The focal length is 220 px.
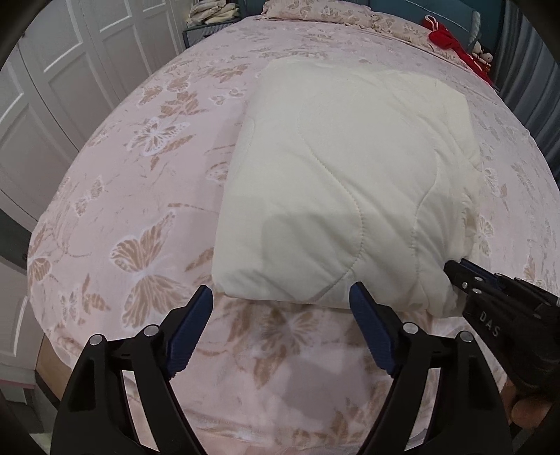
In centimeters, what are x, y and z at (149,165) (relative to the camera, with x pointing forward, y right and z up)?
(26.8, -19.3, 9.2)

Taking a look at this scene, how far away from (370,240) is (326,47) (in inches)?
28.57

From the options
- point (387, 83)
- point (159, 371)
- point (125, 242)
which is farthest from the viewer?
point (125, 242)

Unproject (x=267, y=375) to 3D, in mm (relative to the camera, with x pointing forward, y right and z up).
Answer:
(154, -11, -127)

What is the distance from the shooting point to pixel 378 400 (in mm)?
138

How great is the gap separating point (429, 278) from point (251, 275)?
0.384 feet

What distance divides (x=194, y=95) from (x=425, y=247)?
463mm

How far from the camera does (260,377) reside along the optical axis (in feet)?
0.501

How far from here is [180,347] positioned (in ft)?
0.222

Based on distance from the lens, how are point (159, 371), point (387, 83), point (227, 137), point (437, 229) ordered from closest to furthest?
point (159, 371) < point (437, 229) < point (387, 83) < point (227, 137)

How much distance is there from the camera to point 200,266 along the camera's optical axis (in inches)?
7.90

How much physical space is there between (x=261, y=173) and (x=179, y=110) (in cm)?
33.2

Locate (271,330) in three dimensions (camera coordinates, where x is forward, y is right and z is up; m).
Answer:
(0.173, -0.008, -0.090)

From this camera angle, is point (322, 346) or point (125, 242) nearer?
point (322, 346)

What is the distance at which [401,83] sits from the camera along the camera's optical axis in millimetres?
149

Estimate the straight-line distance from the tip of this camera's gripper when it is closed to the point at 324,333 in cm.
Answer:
8.1

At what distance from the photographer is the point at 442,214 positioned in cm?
12.1

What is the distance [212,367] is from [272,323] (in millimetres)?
69

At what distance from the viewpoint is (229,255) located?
12.4 cm

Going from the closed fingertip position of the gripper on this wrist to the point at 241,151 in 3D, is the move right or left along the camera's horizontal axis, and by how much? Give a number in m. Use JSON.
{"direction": "left", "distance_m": 0.028}

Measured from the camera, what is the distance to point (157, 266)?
0.652 feet

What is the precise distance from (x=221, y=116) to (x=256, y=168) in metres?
0.252

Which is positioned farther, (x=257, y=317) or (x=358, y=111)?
(x=257, y=317)

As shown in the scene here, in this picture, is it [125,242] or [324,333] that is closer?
[324,333]

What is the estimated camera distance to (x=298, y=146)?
128 mm

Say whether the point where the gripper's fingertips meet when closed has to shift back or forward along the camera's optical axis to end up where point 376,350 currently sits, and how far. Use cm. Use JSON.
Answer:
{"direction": "back", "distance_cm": 5.7}

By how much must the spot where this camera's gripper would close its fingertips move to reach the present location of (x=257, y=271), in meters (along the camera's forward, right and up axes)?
(-0.010, -0.013, 0.010)
